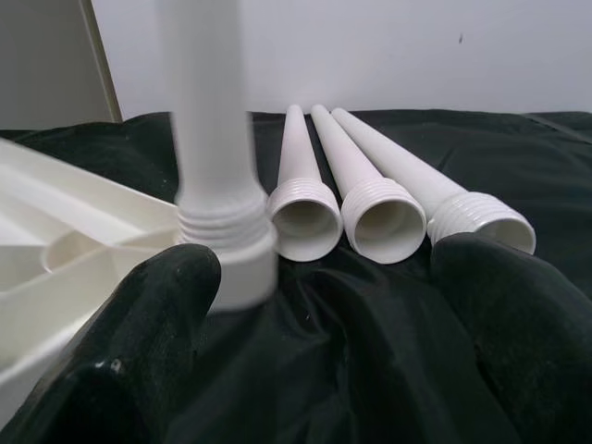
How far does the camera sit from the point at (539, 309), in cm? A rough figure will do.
7 cm.

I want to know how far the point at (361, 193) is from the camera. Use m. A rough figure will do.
0.26 m.

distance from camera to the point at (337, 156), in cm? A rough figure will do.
36 cm.

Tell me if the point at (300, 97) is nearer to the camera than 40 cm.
No.

